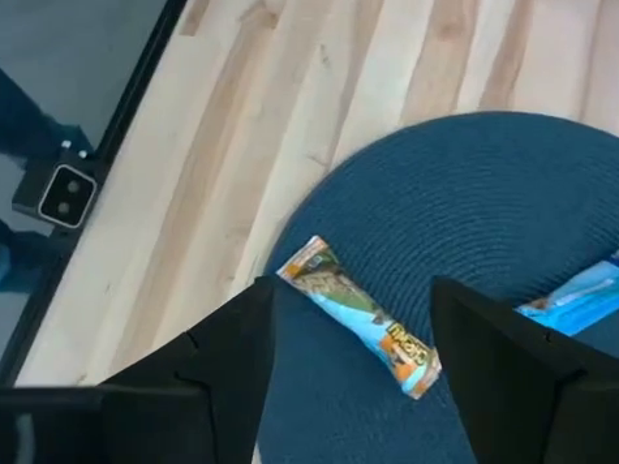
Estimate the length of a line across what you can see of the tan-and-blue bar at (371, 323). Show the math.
Real size ~ 13.3 cm
Opposite edges: (296, 253), (434, 382)
Size in pixels = sqrt((434 - 296)**2 + (382 - 253)**2) = 189 px
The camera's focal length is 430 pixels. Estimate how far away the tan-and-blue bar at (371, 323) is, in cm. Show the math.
Depth = focal length * real size / size in pixels = 430 * 13.3 / 189 = 30.3 cm
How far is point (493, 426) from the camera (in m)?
0.08
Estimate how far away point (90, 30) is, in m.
1.43
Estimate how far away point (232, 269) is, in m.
0.34
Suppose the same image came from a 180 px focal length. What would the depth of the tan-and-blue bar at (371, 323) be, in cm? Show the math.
Depth = focal length * real size / size in pixels = 180 * 13.3 / 189 = 12.7 cm
